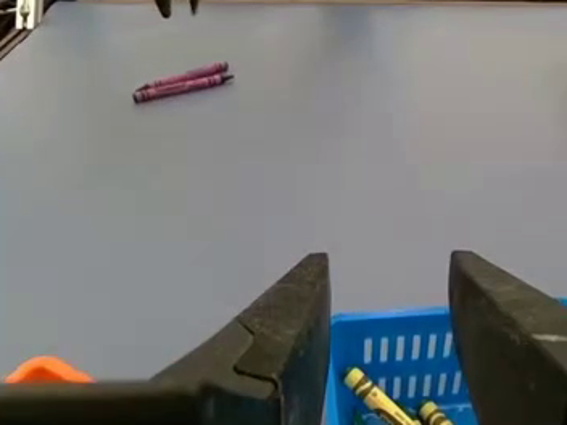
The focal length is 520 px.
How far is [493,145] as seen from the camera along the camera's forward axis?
0.401 m

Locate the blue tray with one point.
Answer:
(446,350)

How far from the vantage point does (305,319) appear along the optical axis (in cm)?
7.6

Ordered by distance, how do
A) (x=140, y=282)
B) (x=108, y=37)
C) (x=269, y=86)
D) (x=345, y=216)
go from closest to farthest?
1. (x=140, y=282)
2. (x=345, y=216)
3. (x=269, y=86)
4. (x=108, y=37)

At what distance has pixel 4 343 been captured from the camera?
29.0 cm

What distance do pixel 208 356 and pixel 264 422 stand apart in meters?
0.014

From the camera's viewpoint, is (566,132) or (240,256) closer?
(240,256)

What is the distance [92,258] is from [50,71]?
0.276 m

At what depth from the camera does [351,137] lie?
0.419 metres

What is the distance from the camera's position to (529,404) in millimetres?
69

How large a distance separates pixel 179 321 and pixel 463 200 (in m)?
0.202

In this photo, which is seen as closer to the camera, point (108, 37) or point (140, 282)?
point (140, 282)

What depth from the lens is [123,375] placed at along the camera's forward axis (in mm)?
271

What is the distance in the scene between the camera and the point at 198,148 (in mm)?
417

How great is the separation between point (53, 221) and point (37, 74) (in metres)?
0.230

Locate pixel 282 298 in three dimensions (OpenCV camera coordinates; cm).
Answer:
(0.0, 1.3, 8.3)

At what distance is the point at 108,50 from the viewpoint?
561 mm

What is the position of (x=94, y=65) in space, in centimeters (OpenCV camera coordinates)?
(-18.5, -14.7, 53.6)
